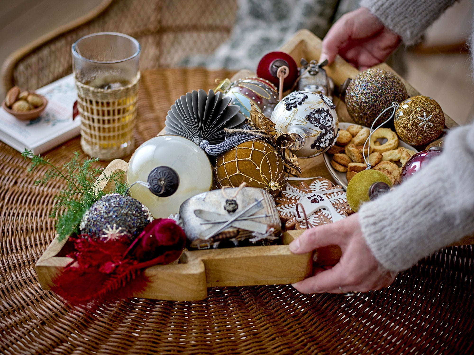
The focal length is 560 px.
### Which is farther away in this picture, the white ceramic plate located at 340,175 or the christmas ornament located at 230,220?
The white ceramic plate.

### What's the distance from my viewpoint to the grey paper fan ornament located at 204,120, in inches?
30in.

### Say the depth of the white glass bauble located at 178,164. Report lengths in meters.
0.71m.

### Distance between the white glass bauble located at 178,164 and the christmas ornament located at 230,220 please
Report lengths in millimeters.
106mm.

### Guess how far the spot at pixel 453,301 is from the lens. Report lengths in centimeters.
75cm.

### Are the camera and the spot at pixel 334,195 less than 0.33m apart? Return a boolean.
False

